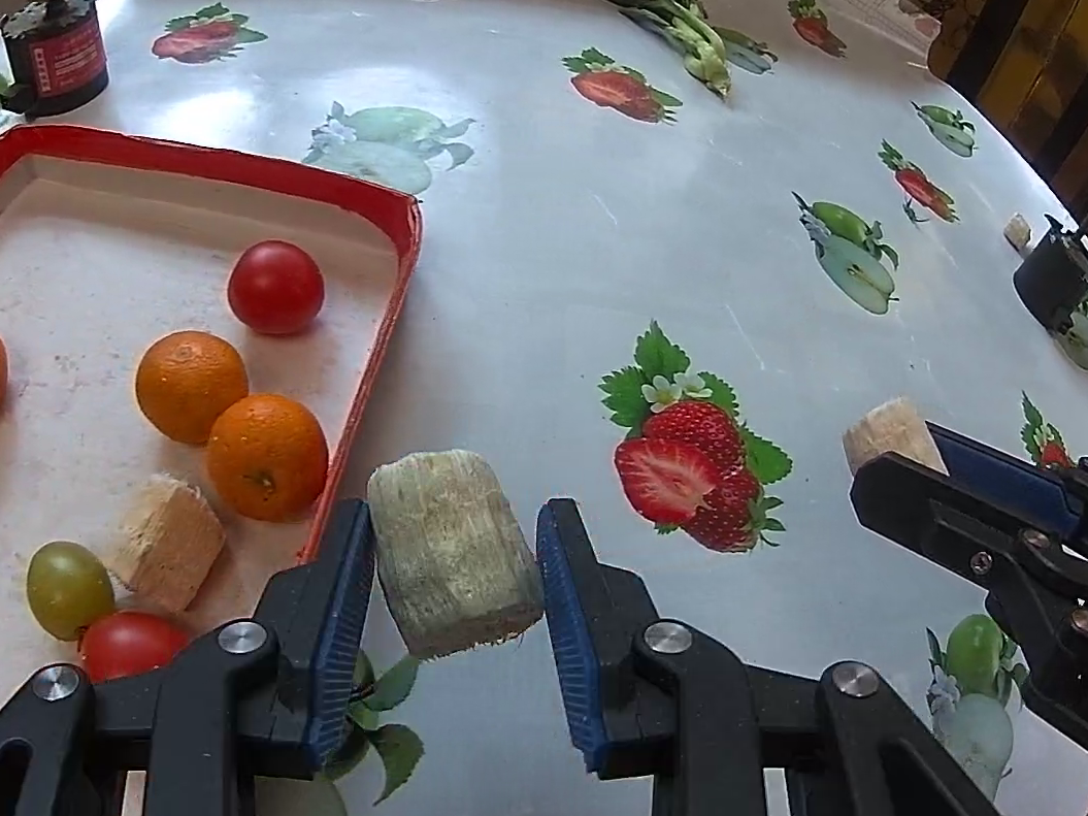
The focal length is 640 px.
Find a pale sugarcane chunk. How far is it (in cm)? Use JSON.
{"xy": [455, 563], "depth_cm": 10.6}
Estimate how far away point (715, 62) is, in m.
0.385
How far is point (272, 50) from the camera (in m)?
0.345
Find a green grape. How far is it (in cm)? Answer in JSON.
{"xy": [69, 586], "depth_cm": 13.6}
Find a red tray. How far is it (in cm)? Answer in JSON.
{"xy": [382, 336], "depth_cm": 19.1}
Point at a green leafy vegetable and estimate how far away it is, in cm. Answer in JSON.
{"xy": [674, 21], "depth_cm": 43.2}
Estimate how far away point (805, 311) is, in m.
0.272
